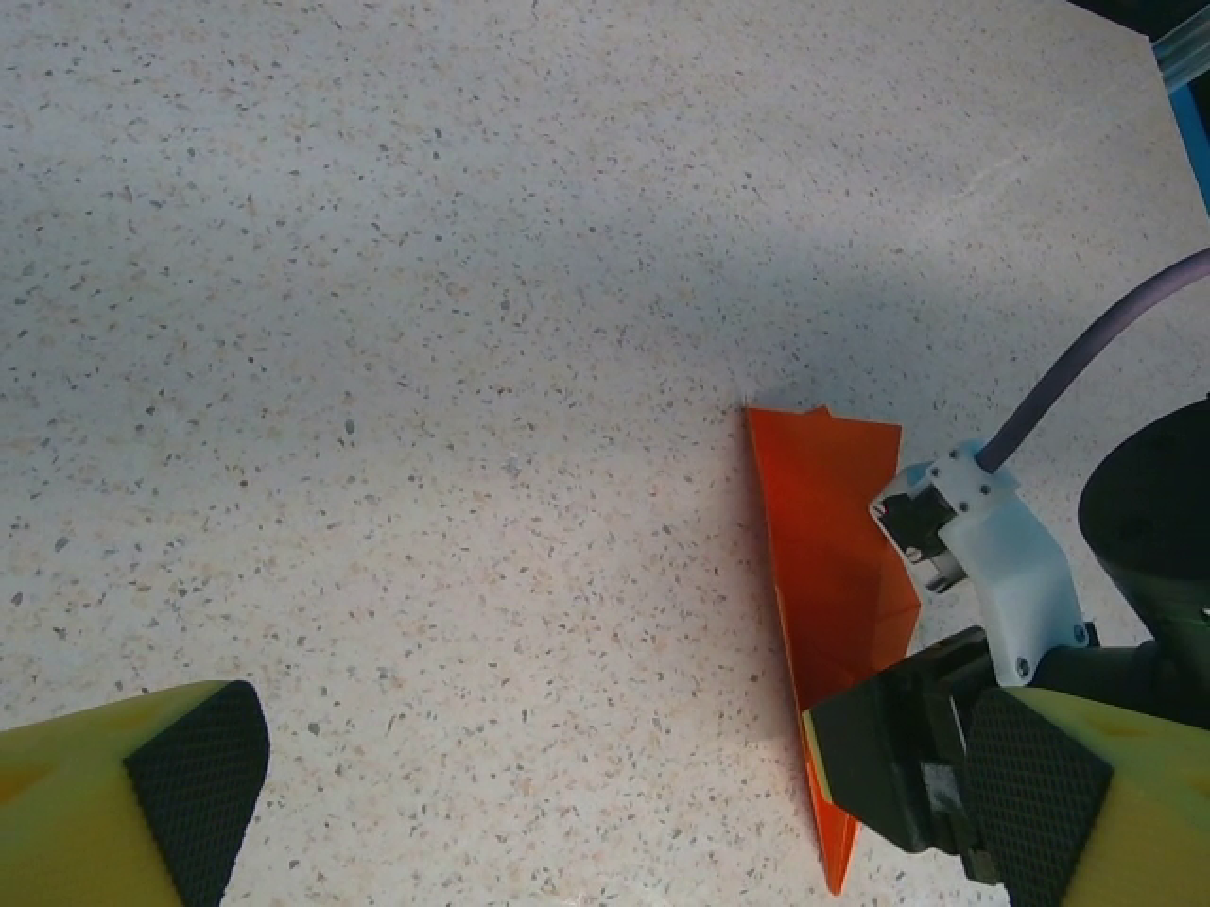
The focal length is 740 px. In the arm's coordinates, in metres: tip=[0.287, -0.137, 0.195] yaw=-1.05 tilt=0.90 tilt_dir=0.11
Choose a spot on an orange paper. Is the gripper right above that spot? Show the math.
Orange paper: pixel (846, 596)
Where the gripper would land: (374, 707)
Error right in the image ≈ 0.206 m
Error up in the image ≈ 0.049 m
Image right, in the arm's axes = (cos(yaw), sin(yaw)) = (cos(-1.05), sin(-1.05)) = (0.498, -0.867)
Image up, in the arm's axes = (-sin(yaw), cos(yaw)) = (0.867, 0.498)
Move = error right * image right + error up * image up = 0.206 * (0.498, -0.867) + 0.049 * (0.867, 0.498) = (0.145, -0.154) m
Goal = tip + move = (0.287, -0.137) + (0.145, -0.154) = (0.432, -0.291) m
Distance to move = sqrt(0.145^2 + (-0.154)^2) = 0.212 m
Lined up (within 0.02 m)? 0.212 >= 0.02, so no
